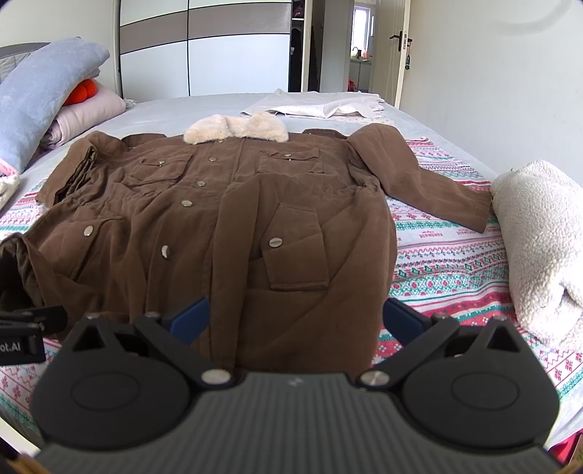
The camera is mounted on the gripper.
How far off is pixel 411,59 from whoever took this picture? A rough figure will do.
168 centimetres
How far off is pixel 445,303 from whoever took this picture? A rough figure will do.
25 centimetres
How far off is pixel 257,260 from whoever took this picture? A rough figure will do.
26 centimetres
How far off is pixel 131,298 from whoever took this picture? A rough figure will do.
21 centimetres
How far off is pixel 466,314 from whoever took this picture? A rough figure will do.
24 centimetres
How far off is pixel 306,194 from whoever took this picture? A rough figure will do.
39 centimetres
